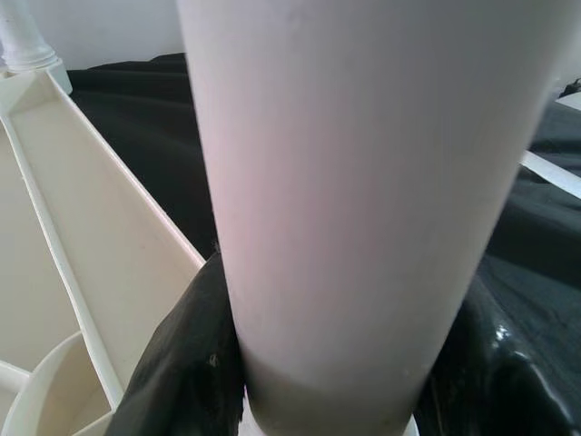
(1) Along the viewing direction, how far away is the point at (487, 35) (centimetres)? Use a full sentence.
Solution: From the viewpoint of this photo, the point at (487, 35) is 4.1 centimetres away.
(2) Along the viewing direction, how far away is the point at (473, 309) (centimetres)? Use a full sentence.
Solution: From the viewpoint of this photo, the point at (473, 309) is 6.1 centimetres away.
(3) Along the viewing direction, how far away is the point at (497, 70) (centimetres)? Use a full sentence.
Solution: From the viewpoint of this photo, the point at (497, 70) is 4.4 centimetres away.
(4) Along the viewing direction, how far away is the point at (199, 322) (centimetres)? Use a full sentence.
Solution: From the viewpoint of this photo, the point at (199, 322) is 6.1 centimetres away.
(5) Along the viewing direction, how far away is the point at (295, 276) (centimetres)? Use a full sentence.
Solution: From the viewpoint of this photo, the point at (295, 276) is 5.3 centimetres away.
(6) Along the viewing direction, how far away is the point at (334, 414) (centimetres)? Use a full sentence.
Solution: From the viewpoint of this photo, the point at (334, 414) is 6.2 centimetres away.
